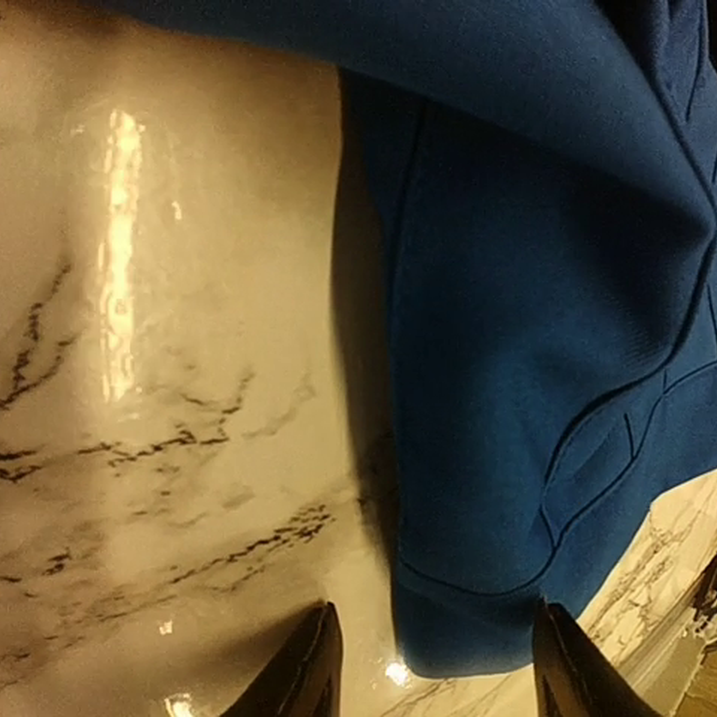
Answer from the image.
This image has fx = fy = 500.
(1) Determine whether the royal blue pleated cloth garment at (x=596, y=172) is within 6.2 cm of the end-effector fingertips. Answer yes or no.
Solution: no
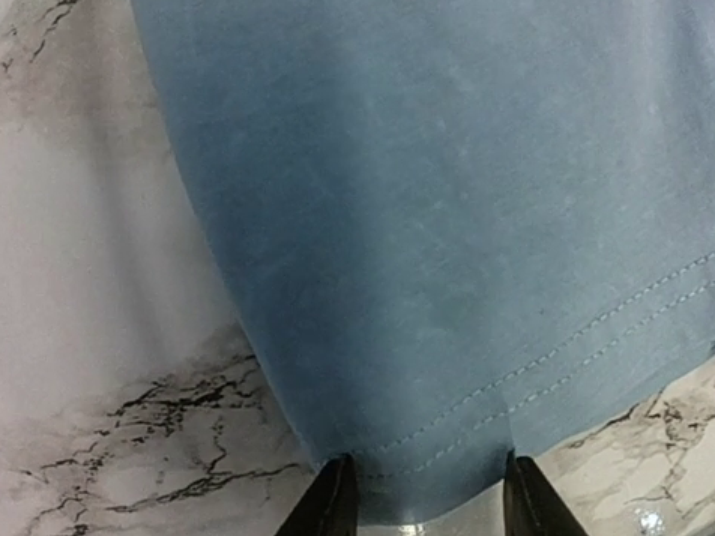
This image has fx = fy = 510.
(2) Determine whether the royal blue pleated cloth garment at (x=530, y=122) is within 16 cm of the end-effector fingertips. Answer yes or no.
Solution: yes
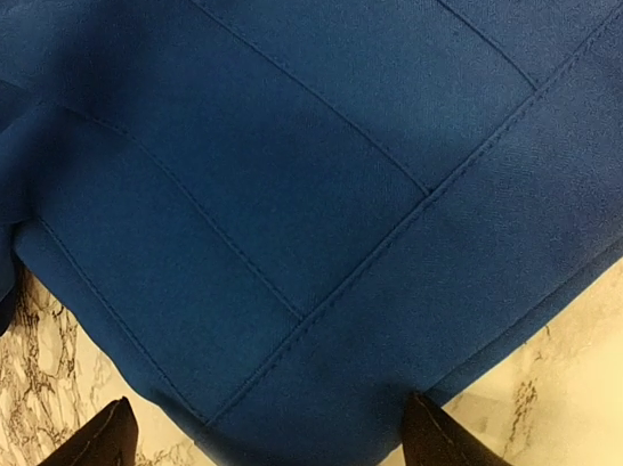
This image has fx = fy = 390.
(3) Determine whether the solid royal blue garment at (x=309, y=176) is within 4 cm of the end-effector fingertips. Answer yes or no.
Solution: no
